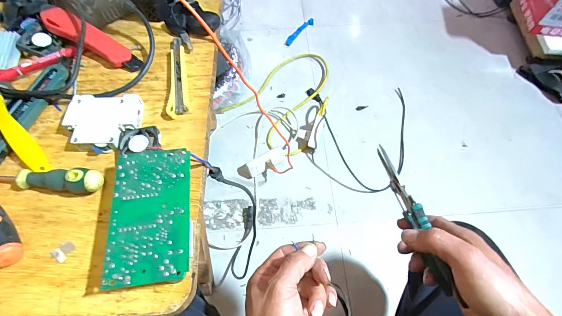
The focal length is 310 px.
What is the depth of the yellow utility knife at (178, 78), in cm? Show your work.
Edges: (175, 37), (174, 118)
Real span across the view ≈ 10.1 cm
Span in pixels = √((175 - 174)² + (118 - 37)²) = 81 px
Distance = focal length × real span / span in pixels = 310 × 10.1 / 81 = 38.7 cm
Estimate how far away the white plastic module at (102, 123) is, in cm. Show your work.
Edges: (61, 119), (143, 119)
Real span across the view ≈ 9.2 cm
Span in pixels = 143 - 61 = 82 px
Distance = focal length × real span / span in pixels = 310 × 9.2 / 82 = 34.8 cm
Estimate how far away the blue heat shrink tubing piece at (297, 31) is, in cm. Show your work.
Edges: (284, 45), (313, 18)
Real span across the view ≈ 15.6 cm
Span in pixels = √((313 - 284)² + (45 - 18)²) = 40 px
Distance = focal length × real span / span in pixels = 310 × 15.6 / 40 = 120.9 cm
